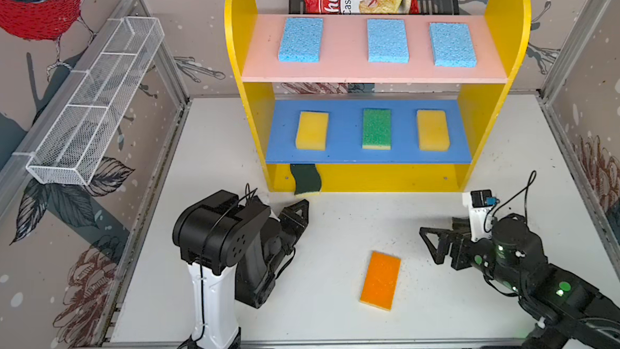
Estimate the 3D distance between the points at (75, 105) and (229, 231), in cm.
46.2
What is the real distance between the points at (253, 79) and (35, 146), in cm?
38.4
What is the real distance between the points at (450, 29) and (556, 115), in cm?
68.3
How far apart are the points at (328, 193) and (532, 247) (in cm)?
52.6
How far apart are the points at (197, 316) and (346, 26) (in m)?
0.590
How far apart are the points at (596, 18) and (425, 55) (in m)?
0.610
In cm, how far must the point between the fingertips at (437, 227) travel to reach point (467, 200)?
11.3
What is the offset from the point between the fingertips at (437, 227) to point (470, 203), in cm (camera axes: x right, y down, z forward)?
4.1, -6.7, -8.4
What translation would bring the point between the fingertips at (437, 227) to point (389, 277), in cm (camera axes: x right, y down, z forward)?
-9.3, 12.5, 5.5
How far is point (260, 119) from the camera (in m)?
0.817
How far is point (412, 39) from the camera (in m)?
0.769
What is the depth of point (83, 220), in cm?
82.3
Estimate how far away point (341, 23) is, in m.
0.794
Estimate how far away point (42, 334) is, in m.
0.743
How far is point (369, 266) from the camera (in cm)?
87.0
